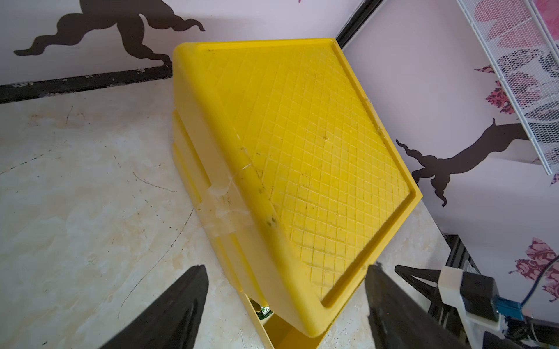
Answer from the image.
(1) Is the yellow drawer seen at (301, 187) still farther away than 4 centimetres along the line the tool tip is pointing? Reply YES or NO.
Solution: YES
